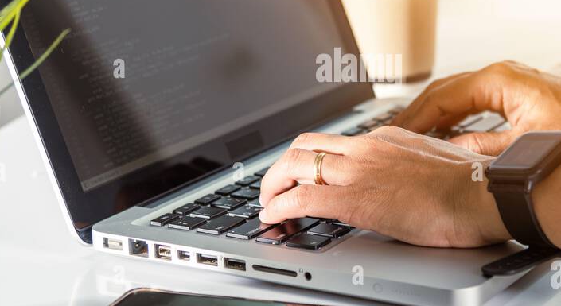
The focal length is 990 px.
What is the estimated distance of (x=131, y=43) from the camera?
94cm

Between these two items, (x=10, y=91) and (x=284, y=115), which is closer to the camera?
(x=284, y=115)

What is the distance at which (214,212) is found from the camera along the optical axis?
85cm

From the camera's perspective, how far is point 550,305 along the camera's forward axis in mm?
710

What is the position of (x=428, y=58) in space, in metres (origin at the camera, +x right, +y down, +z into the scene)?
(0.22, -0.14, 1.43)

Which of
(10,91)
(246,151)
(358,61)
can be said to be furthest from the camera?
(10,91)

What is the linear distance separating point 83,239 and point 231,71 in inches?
11.1

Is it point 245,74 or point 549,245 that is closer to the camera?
point 549,245

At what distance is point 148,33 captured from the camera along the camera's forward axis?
3.16 feet

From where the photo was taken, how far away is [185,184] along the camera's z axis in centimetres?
95

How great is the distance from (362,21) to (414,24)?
0.24ft

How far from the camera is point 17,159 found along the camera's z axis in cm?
113

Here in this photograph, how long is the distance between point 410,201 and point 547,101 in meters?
0.32

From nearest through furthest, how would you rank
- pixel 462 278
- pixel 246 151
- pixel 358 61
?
1. pixel 462 278
2. pixel 246 151
3. pixel 358 61

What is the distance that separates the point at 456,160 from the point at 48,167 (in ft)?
1.12

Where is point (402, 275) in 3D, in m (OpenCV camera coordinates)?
(0.09, 0.09, 0.71)

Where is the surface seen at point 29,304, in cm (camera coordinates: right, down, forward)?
(-19, 11, 76)

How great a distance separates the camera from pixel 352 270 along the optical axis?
71cm

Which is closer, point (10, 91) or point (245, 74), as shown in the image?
point (245, 74)

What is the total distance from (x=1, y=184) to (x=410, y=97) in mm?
508

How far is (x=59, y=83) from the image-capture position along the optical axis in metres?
0.87

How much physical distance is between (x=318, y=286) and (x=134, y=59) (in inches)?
13.0

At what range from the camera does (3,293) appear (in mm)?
784
